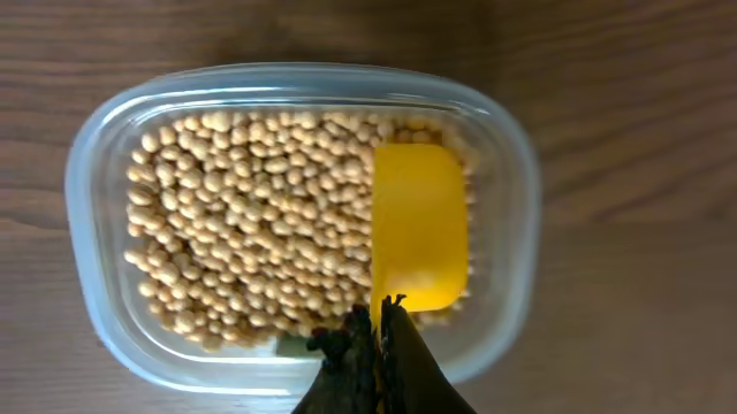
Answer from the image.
Input: So how much further back is the spot at pixel 249,366 than the spot at pixel 179,81, then in millimeters?
Output: about 29 millimetres
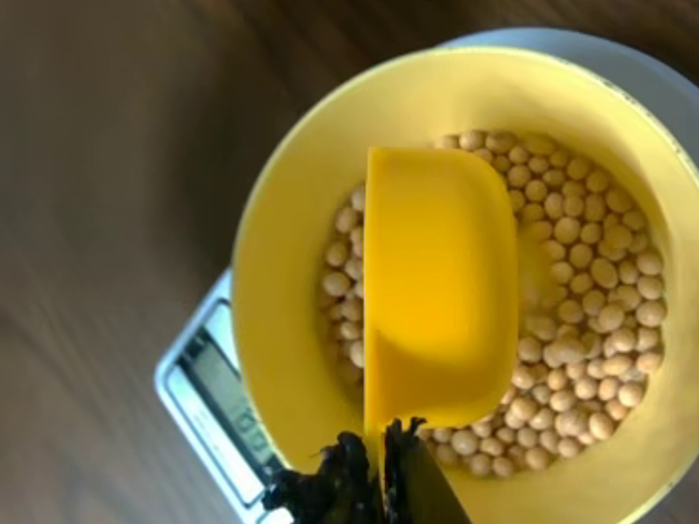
Input: So how much further back is the beans at 583,315 than the spot at pixel 450,366, then in millimeters?
Output: about 42 millimetres
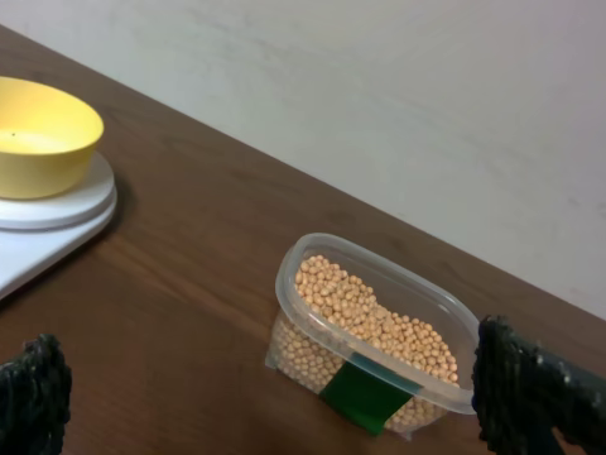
Input: So how much further back is the spot at pixel 336,67 than the empty pale yellow bowl at 5,127, then in millimeters?
Output: about 232 millimetres
